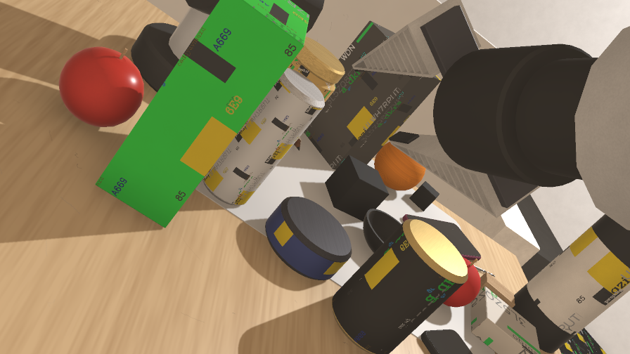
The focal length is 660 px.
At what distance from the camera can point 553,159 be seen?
0.267 m

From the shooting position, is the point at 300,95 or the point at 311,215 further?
the point at 311,215

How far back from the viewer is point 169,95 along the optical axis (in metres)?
0.485

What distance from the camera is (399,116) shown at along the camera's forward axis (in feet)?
2.821

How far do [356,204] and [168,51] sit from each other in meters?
0.276

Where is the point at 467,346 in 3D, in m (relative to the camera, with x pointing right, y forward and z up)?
(0.163, 0.706, -0.182)

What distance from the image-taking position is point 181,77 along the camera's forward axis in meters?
0.478

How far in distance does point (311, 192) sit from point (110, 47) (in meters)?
0.276

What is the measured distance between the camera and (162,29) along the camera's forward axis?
754mm

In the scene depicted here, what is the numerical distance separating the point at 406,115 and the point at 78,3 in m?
0.424

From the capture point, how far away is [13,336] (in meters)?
0.373

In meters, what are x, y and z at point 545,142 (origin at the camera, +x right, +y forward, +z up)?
(0.093, 0.265, 0.014)

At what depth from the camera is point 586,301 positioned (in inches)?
32.39

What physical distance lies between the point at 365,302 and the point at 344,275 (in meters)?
0.096

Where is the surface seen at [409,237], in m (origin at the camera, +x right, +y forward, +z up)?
(0.080, 0.559, -0.051)

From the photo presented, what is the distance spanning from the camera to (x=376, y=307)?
569 mm

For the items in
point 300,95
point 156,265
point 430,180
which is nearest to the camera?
point 156,265

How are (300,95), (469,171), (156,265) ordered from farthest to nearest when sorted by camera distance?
(300,95) > (156,265) > (469,171)

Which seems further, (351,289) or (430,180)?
(430,180)

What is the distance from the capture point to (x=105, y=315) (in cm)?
42.8

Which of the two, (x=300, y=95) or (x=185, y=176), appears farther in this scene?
(x=300, y=95)

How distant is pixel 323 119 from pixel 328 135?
0.075ft

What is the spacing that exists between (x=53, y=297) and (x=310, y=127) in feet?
1.716
